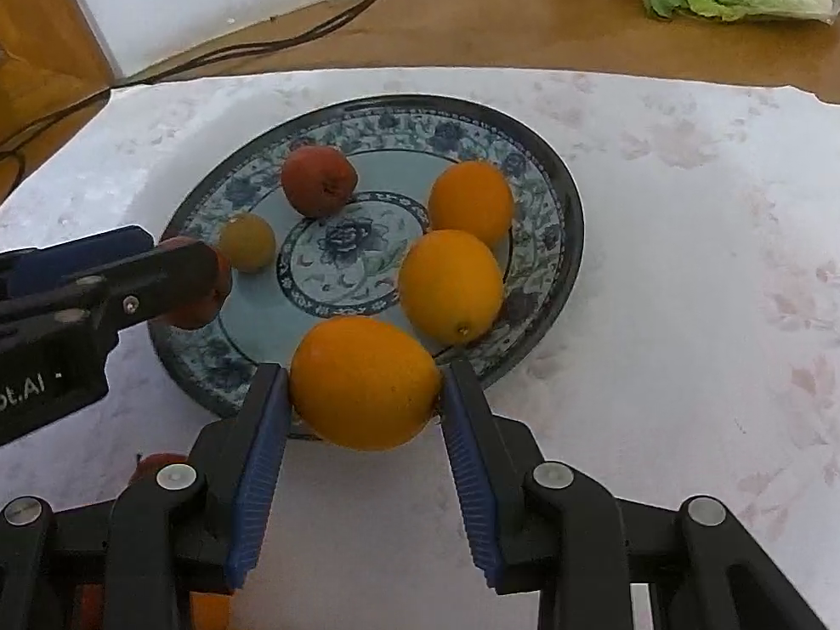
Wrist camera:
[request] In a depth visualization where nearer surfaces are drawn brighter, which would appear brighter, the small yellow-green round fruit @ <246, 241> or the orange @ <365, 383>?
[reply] the orange
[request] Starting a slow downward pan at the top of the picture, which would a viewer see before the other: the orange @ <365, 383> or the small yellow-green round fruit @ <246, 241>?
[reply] the small yellow-green round fruit
